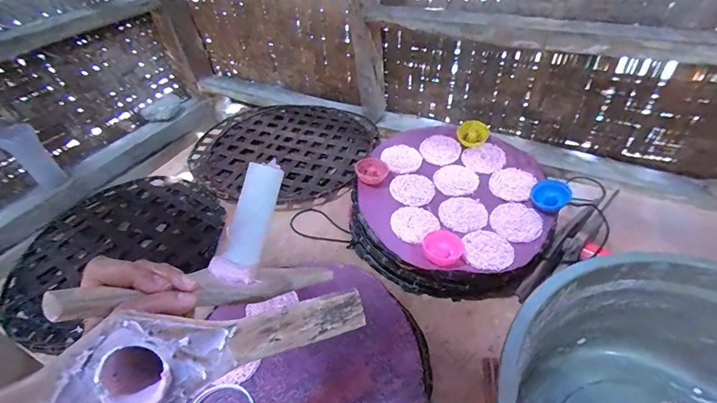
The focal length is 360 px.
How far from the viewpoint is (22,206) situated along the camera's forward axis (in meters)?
0.890

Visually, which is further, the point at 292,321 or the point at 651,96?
the point at 651,96

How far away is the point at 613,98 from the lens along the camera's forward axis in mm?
734

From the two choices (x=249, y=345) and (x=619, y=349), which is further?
(x=619, y=349)

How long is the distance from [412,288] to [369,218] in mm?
135

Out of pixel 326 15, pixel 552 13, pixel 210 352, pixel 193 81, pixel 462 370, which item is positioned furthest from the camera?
pixel 193 81

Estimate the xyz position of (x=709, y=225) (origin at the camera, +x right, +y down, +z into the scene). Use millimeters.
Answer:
(625, 43, 641)

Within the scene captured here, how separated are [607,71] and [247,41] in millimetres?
939

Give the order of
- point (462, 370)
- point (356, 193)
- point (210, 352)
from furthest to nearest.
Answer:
point (356, 193) > point (462, 370) > point (210, 352)

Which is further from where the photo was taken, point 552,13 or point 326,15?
point 326,15

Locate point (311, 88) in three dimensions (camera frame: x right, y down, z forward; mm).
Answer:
(-142, -346, 1102)

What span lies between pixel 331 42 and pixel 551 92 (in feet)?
1.899

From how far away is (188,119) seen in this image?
3.946 feet

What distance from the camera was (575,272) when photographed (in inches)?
16.39

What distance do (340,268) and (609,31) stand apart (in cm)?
62.5

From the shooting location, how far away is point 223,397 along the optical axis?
47.8 cm

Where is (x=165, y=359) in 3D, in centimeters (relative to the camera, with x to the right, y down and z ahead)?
(-11.3, 9.2, 21.0)

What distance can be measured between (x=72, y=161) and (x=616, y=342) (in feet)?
4.162

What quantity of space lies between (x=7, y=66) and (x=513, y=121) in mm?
1190

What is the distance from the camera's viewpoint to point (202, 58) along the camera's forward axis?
3.766 feet

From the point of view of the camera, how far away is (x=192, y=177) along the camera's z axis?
814mm

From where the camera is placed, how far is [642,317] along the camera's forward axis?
46.4 cm

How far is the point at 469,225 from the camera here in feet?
1.965
